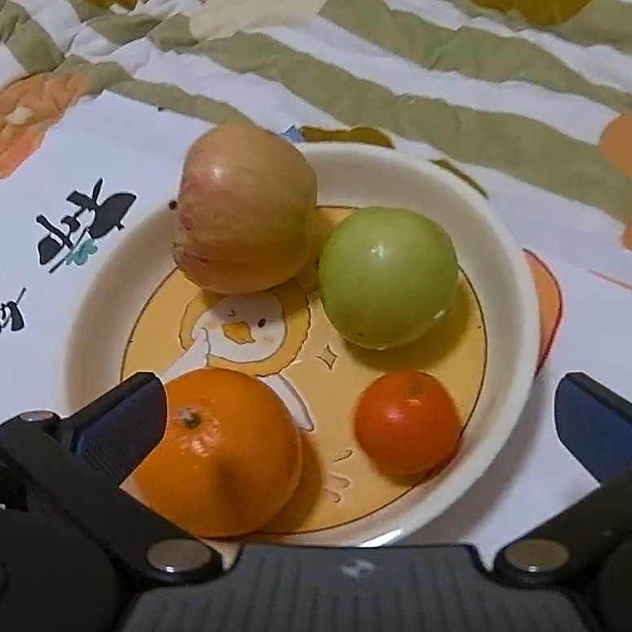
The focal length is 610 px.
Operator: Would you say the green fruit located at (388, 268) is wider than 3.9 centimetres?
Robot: Yep
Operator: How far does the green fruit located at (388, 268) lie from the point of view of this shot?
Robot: 22.6 centimetres
